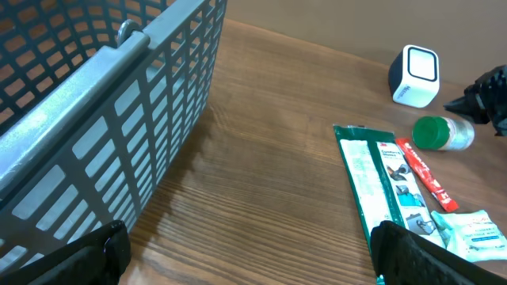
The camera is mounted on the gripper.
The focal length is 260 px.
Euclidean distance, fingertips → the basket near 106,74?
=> About 10.8 cm.
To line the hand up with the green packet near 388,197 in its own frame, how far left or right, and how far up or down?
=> 22.5 cm right, 19.8 cm down.
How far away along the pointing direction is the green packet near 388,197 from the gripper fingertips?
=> About 27.4 cm.
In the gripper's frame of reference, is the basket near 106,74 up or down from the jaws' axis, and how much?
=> 4.6 cm up.
